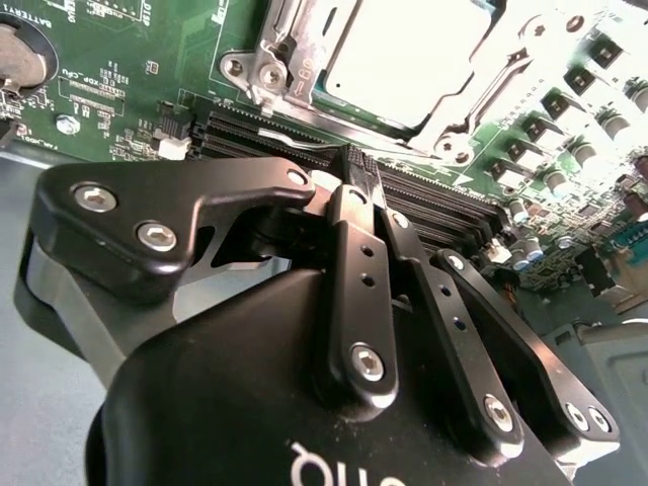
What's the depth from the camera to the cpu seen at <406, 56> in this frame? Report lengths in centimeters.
Its depth is about 12.6 cm.
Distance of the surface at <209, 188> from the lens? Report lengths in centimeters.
Looks like 9.3 cm.
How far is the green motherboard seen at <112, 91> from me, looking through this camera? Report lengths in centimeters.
Somewhere near 14.3 cm.
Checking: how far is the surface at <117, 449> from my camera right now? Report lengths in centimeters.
It's about 5.2 cm away.
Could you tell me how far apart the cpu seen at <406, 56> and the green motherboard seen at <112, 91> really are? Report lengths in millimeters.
They're about 104 mm apart.
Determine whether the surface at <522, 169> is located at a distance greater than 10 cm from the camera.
yes
